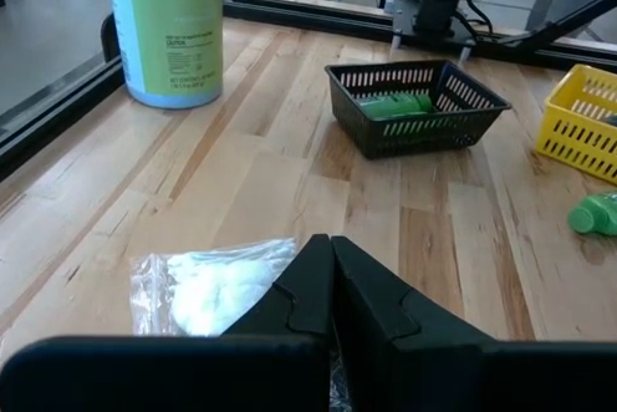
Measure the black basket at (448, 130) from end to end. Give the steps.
Real size ~ 16.9 cm
Edge pixels: (333, 112), (507, 103)
Apparent size = sqrt((507 - 333)**2 + (112 - 103)**2) = 174 px
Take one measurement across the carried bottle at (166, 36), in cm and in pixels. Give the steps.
Real size ~ 10.0 cm
Edge pixels: (118, 36), (222, 36)
Apparent size = 222 - 118 = 104 px
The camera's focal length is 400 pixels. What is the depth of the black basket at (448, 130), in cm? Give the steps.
Depth = focal length * real size / apparent size = 400 * 16.9 / 174 = 38.9 cm
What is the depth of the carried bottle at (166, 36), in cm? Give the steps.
Depth = focal length * real size / apparent size = 400 * 10.0 / 104 = 38.5 cm
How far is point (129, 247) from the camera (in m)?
0.283
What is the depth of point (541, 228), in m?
0.335
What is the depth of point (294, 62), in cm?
55.4
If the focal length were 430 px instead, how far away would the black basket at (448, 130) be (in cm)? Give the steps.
Depth = focal length * real size / apparent size = 430 * 16.9 / 174 = 41.8 cm
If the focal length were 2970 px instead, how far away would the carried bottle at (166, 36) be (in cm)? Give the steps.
Depth = focal length * real size / apparent size = 2970 * 10.0 / 104 = 285.6 cm
